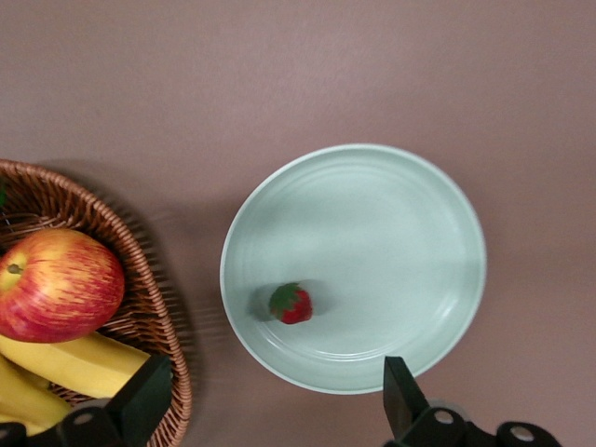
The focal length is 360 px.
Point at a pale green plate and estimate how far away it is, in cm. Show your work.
Pixel: (360, 223)
Edge pixels: (228, 316), (477, 220)
Apparent span = √((477 − 228)² + (316 − 220)²) = 267 px
Actual span ≈ 19.6 cm
Depth = focal length × actual span / apparent span = 360 × 19.6 / 267 = 26.4 cm
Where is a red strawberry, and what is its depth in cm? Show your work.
Pixel: (291, 306)
Edge pixels: (269, 309), (309, 299)
Apparent span = √((309 − 269)² + (309 − 299)²) = 41 px
Actual span ≈ 3.1 cm
Depth = focal length × actual span / apparent span = 360 × 3.1 / 41 = 27.2 cm
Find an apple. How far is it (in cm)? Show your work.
Pixel: (60, 278)
Edge pixels: (62, 228), (62, 341)
Apparent span = 341 − 228 = 113 px
Actual span ≈ 7.1 cm
Depth = focal length × actual span / apparent span = 360 × 7.1 / 113 = 22.6 cm
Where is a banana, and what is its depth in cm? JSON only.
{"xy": [91, 365], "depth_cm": 25.3}
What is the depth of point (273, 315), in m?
0.272
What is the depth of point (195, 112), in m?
0.263
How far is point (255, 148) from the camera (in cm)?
27.0
